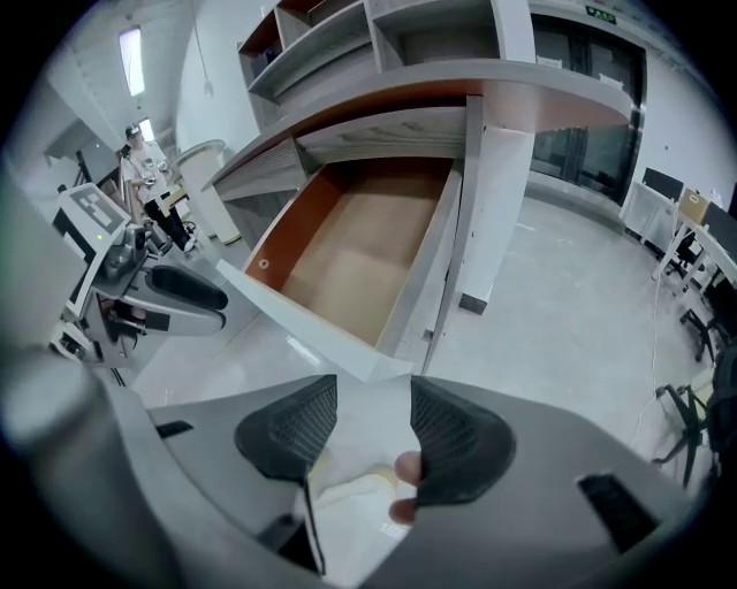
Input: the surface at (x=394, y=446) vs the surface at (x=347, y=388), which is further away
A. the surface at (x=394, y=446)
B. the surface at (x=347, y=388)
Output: B
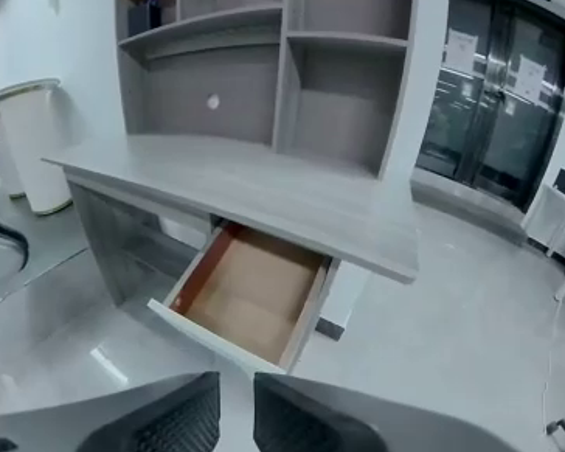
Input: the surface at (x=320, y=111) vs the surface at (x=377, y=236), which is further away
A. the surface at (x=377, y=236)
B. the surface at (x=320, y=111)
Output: B
